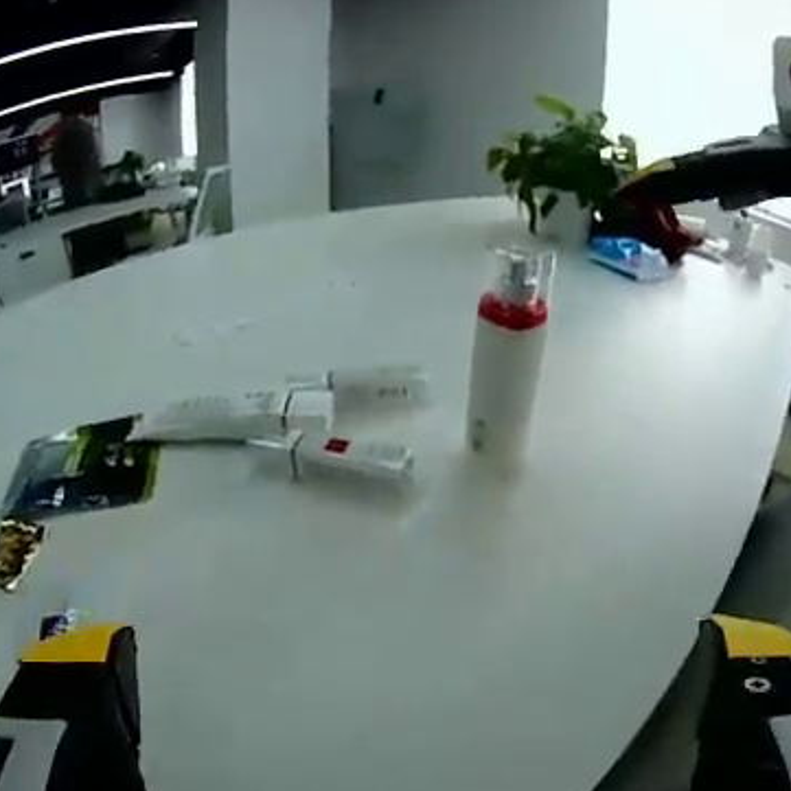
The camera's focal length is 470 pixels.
Prompt: Stretching a string straight from the camera to each, which of the tall bottle at (511,312) or the potted green plant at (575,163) needs more string?
Response: the potted green plant

Prompt: After a vertical flip (top swapped with bottom), which half of the image would the potted green plant be in, right or left?
Response: right

Prompt: If a lamp at the camera lit two equally pale objects, which would get less light, the potted green plant or the tall bottle at (511,312)?
Response: the potted green plant

Prompt: Where should a robot be, right or left of the potted green plant, to push it away from the side edge of the picture it's nearest?
Response: right

